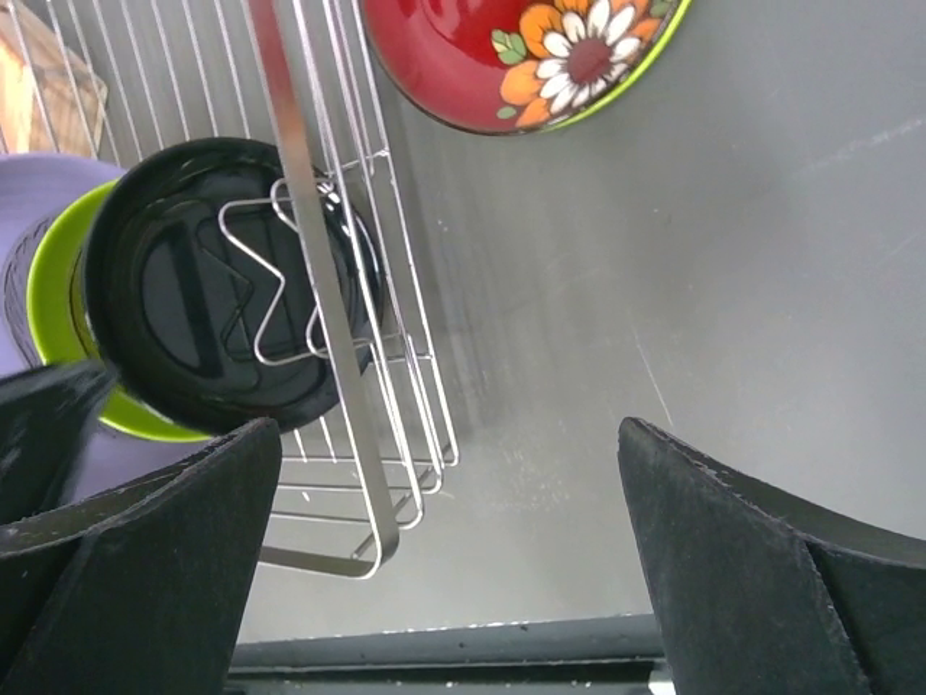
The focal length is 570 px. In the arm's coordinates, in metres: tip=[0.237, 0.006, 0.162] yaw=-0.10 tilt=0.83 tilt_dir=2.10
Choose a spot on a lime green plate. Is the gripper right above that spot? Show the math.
Lime green plate: pixel (62, 339)
Where the gripper would land: (622, 333)
Error right in the image ≈ -0.238 m
Error up in the image ≈ -0.007 m
Image right, in the arm's axes = (cos(yaw), sin(yaw)) = (cos(-0.10), sin(-0.10)) = (0.995, -0.100)
Image up, in the arm's axes = (-sin(yaw), cos(yaw)) = (0.100, 0.995)
Move = error right × image right + error up × image up = -0.238 × (0.995, -0.100) + (-0.007) × (0.100, 0.995) = (-0.238, 0.017) m
New position = tip + move = (0.237, 0.006) + (-0.238, 0.017) = (-0.001, 0.023) m
Distance to move = √((-0.238)² + 0.017²) = 0.239 m
Lined up (within 0.02 m)? 0.239 ≥ 0.02, so no
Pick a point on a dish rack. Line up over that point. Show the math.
Dish rack: pixel (194, 54)
Where the gripper would land: (622, 333)
Error right in the image ≈ -0.303 m
Error up in the image ≈ 0.162 m
Image right, in the arm's axes = (cos(yaw), sin(yaw)) = (cos(-0.10), sin(-0.10)) = (0.995, -0.100)
Image up, in the arm's axes = (-sin(yaw), cos(yaw)) = (0.100, 0.995)
Move = error right × image right + error up × image up = -0.303 × (0.995, -0.100) + 0.162 × (0.100, 0.995) = (-0.285, 0.191) m
New position = tip + move = (0.237, 0.006) + (-0.285, 0.191) = (-0.048, 0.197) m
Distance to move = √((-0.285)² + 0.191²) = 0.343 m
Lined up before the move (within 0.02 m)? 0.343 ≥ 0.02, so no
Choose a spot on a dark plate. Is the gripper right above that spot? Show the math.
Dark plate: pixel (175, 297)
Where the gripper would land: (622, 333)
Error right in the image ≈ -0.183 m
Error up in the image ≈ 0.016 m
Image right, in the arm's axes = (cos(yaw), sin(yaw)) = (cos(-0.10), sin(-0.10)) = (0.995, -0.100)
Image up, in the arm's axes = (-sin(yaw), cos(yaw)) = (0.100, 0.995)
Move = error right × image right + error up × image up = -0.183 × (0.995, -0.100) + 0.016 × (0.100, 0.995) = (-0.180, 0.034) m
New position = tip + move = (0.237, 0.006) + (-0.180, 0.034) = (0.057, 0.040) m
Distance to move = √((-0.180)² + 0.034²) = 0.183 m
Lined up (within 0.02 m)? 0.183 ≥ 0.02, so no
